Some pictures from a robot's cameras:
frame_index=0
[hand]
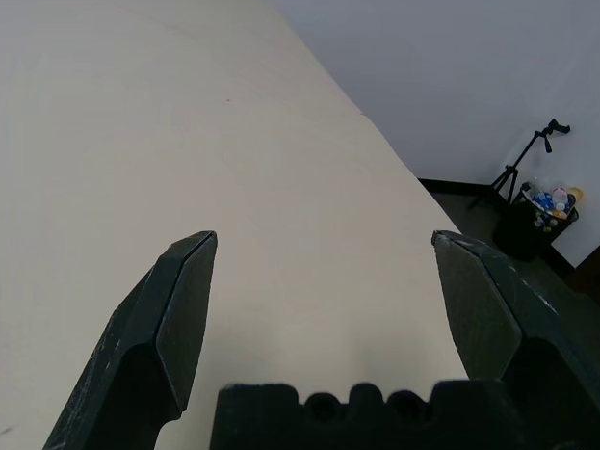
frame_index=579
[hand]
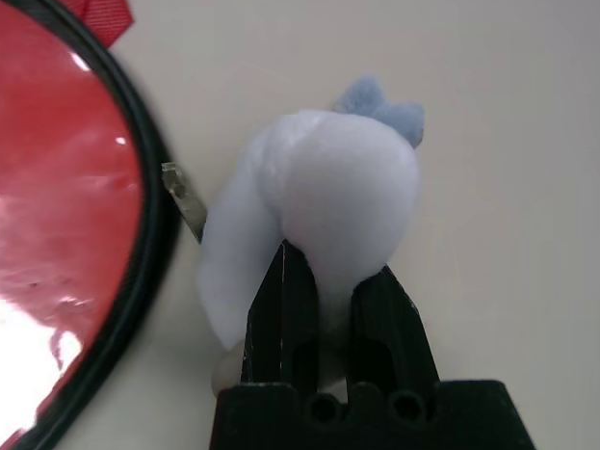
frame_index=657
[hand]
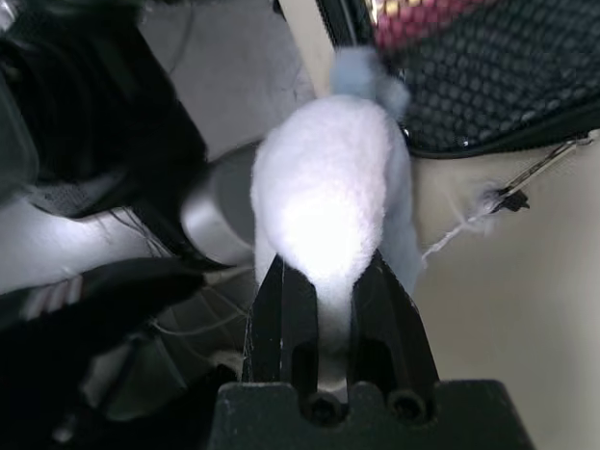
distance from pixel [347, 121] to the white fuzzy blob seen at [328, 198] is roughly 2.4 cm
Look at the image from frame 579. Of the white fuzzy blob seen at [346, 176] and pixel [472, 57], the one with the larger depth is pixel [472, 57].
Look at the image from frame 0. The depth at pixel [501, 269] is 9.4 cm.
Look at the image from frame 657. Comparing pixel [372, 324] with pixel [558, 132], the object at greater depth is pixel [558, 132].
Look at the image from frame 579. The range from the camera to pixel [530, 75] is 19.5 cm.
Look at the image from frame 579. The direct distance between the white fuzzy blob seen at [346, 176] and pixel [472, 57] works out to 12.2 cm.
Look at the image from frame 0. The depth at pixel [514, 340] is 7.8 cm.
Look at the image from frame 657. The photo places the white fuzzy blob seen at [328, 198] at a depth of 9.9 cm.
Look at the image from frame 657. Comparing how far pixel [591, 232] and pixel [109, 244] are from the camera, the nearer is pixel [591, 232].
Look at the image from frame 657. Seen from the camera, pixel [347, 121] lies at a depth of 10.6 cm.
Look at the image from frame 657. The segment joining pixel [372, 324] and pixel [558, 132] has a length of 8.2 cm.
